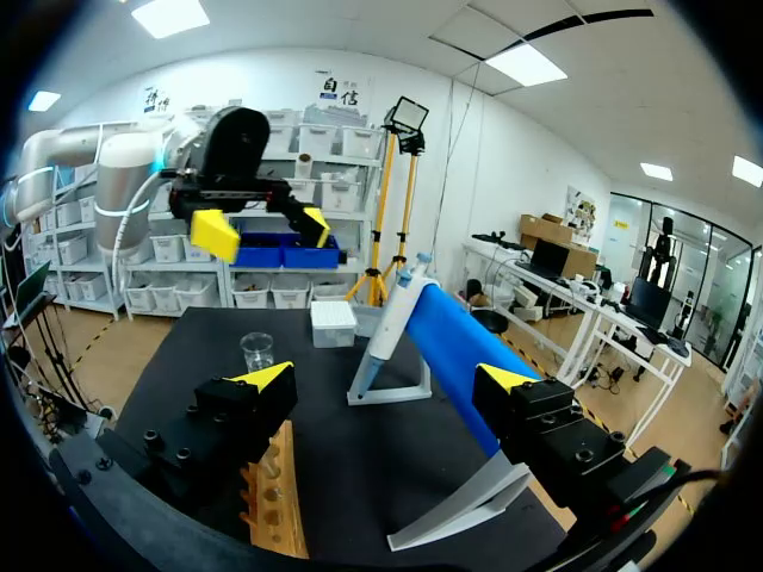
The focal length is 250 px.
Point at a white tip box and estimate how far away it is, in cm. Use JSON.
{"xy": [332, 322], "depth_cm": 58.1}
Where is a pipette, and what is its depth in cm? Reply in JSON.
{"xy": [388, 324], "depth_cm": 30.3}
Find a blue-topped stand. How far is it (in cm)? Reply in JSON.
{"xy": [453, 352], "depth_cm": 21.9}
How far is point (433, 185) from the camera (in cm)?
246.6
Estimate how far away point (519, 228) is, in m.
3.038
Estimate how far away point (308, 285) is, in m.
2.073
